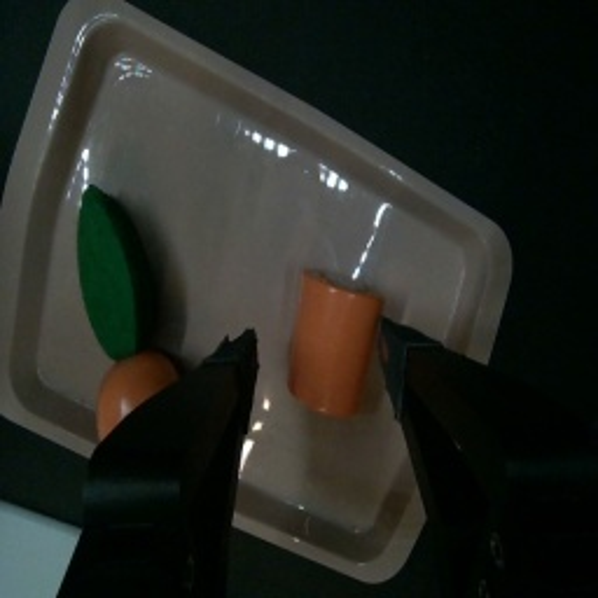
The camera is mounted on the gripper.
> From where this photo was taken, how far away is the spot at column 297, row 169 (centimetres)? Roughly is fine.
16 centimetres.
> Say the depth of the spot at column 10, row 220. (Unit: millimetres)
155 millimetres.
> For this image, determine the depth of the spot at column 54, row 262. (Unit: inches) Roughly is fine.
7 inches.
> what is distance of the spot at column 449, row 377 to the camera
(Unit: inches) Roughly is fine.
4 inches.
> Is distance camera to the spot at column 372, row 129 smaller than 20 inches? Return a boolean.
True
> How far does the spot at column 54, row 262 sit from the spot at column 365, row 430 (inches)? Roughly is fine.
6 inches.
